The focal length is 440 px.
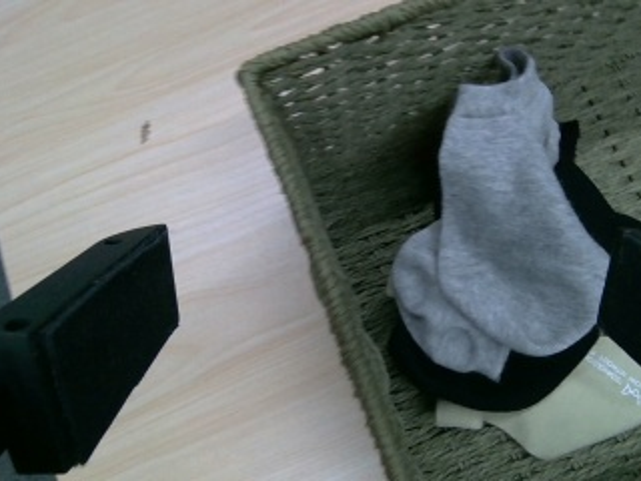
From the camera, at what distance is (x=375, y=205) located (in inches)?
10.20

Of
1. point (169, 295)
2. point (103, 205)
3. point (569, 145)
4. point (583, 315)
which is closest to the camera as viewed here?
point (169, 295)

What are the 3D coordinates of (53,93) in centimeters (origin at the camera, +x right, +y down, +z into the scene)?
(-18.1, -10.1, 31.2)

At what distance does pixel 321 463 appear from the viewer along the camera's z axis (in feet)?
0.796

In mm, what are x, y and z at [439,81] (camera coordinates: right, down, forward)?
(59, -79, 210)

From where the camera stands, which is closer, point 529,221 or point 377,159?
point 529,221

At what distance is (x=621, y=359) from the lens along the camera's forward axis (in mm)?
210

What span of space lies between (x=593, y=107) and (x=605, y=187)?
52mm

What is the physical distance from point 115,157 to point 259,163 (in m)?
0.096

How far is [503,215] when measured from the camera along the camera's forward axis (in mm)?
177

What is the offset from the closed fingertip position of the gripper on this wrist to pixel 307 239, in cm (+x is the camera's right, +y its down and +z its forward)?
(-2.4, -0.2, 3.5)

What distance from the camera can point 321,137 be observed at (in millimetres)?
223

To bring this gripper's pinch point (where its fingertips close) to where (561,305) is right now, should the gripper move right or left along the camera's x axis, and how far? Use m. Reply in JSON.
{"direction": "right", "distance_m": 0.077}

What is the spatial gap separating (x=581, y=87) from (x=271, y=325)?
24.2 centimetres

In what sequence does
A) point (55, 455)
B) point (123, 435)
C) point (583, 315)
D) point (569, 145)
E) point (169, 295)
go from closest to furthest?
point (55, 455)
point (169, 295)
point (583, 315)
point (569, 145)
point (123, 435)

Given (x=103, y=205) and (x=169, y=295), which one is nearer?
(x=169, y=295)

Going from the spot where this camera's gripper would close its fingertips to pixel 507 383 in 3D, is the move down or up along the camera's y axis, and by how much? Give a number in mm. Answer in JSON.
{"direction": "down", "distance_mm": 67}

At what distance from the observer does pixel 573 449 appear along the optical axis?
214 millimetres

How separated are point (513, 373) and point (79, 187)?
283 millimetres

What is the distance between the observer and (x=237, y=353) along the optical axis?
26.1cm

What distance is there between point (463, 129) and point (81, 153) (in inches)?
9.74

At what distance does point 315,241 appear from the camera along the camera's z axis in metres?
0.145

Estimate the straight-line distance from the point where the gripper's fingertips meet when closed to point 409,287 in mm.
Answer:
97

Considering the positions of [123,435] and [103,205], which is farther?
[103,205]

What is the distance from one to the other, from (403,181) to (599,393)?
15.6 cm

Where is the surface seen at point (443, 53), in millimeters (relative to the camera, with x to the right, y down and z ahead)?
(55, -83, 189)

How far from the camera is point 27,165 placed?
30.4 centimetres
